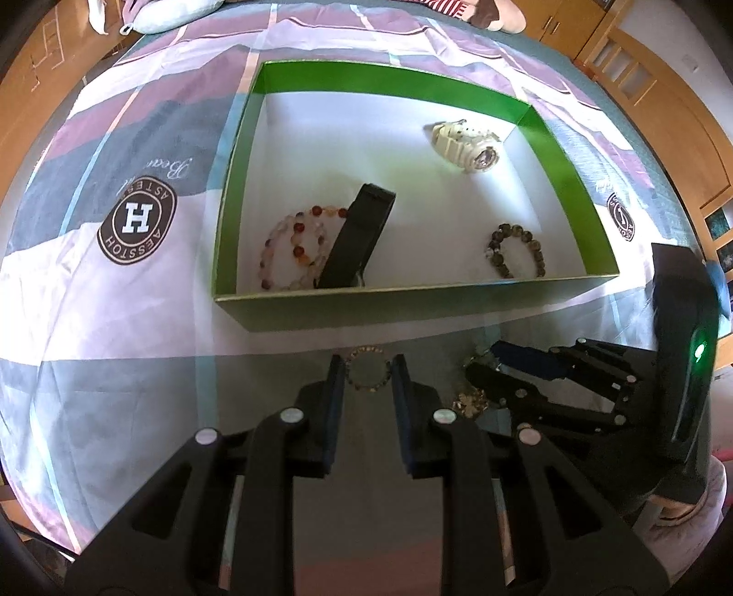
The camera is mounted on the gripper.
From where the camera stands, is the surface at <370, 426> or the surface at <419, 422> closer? surface at <419, 422>
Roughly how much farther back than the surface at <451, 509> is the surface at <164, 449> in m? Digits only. 0.087
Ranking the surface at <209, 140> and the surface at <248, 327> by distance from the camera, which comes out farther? surface at <209, 140>
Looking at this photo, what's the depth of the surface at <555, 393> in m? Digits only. 0.195
